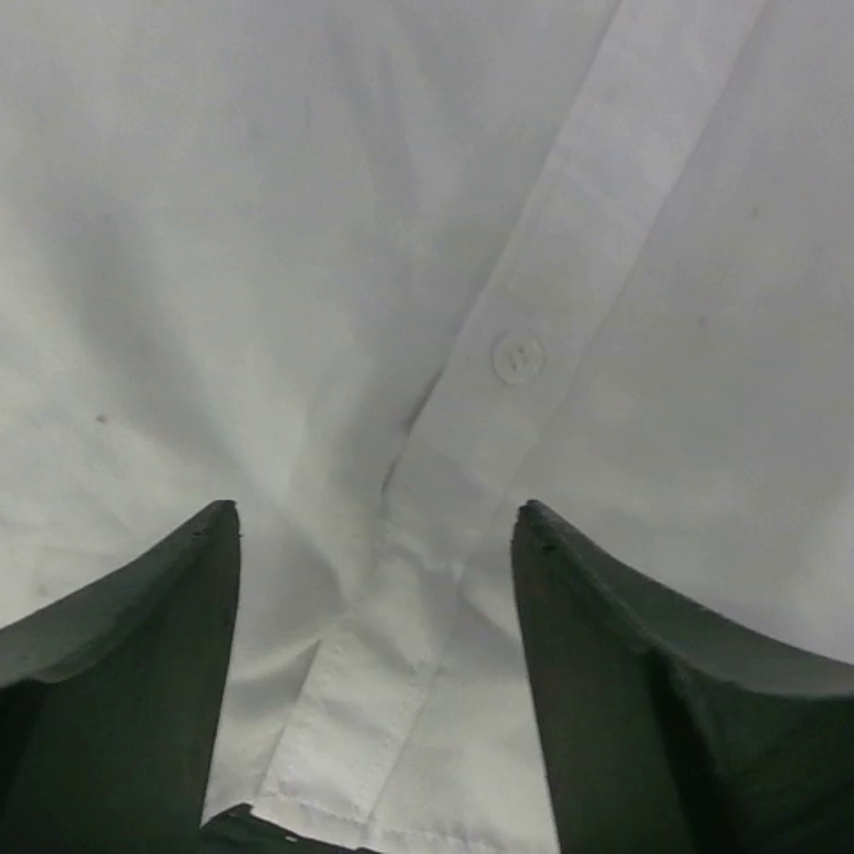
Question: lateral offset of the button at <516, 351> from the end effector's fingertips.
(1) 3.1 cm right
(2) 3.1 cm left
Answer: (1)

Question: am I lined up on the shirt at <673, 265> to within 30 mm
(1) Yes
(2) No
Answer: (2)

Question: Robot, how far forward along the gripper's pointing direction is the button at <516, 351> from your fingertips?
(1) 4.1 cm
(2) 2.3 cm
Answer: (1)

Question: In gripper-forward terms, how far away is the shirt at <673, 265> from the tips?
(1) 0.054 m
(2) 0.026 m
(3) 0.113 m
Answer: (1)

